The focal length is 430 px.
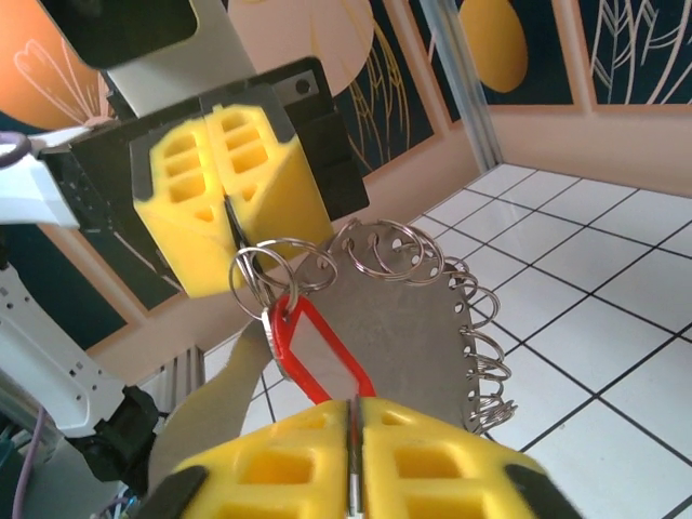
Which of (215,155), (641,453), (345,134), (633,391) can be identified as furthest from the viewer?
(633,391)

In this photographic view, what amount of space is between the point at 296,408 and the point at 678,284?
464 millimetres

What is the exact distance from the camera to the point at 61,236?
702 millimetres

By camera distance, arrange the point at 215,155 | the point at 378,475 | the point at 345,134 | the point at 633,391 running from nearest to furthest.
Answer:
the point at 378,475
the point at 215,155
the point at 345,134
the point at 633,391

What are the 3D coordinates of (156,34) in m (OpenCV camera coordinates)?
(-0.064, -0.077, 0.142)

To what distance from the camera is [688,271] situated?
1.482 ft

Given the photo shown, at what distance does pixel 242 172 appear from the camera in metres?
0.125

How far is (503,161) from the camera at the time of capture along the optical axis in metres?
0.899

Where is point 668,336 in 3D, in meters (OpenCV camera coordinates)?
(0.309, 0.070, 0.404)

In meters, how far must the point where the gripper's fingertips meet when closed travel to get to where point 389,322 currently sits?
0.042

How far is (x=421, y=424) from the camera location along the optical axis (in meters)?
0.076

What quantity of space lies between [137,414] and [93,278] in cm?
34.1

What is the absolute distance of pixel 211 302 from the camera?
0.824m

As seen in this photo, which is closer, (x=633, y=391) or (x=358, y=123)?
(x=633, y=391)

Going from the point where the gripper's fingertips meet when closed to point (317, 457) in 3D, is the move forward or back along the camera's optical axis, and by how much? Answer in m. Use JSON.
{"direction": "back", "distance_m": 0.026}

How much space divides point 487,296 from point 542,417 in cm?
19.6

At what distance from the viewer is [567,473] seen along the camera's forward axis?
349mm

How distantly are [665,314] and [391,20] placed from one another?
64.5 cm

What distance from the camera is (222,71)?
16.3cm

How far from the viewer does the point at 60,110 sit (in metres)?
0.649

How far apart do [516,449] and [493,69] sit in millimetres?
656

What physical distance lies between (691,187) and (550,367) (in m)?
0.337

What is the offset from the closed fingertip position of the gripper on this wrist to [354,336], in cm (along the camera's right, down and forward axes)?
(0.0, -1.3, 3.4)

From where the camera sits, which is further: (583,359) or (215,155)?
(583,359)

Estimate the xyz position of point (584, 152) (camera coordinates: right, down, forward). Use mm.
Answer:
(387, -180, 686)

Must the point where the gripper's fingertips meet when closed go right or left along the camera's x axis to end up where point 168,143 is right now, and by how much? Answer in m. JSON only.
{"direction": "left", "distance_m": 0.059}

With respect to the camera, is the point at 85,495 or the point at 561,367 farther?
the point at 85,495
